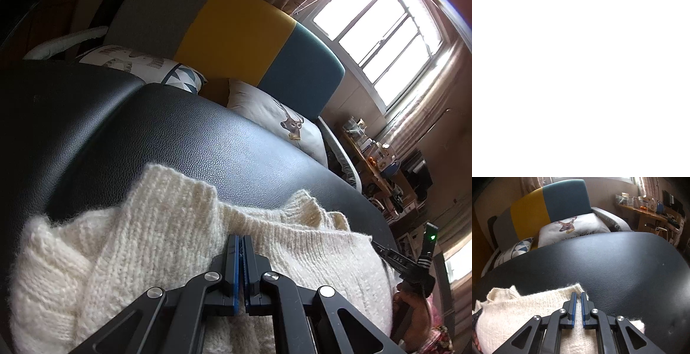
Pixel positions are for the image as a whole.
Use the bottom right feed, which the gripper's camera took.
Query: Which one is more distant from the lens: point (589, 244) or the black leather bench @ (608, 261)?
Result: point (589, 244)
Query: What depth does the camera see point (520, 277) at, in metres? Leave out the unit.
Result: 0.175
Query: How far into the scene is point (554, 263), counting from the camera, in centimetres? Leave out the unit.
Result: 18.1
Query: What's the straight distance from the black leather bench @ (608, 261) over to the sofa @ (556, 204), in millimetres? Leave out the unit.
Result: 687
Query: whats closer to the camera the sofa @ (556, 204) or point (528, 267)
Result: point (528, 267)
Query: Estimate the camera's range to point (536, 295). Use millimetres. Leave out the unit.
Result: 133
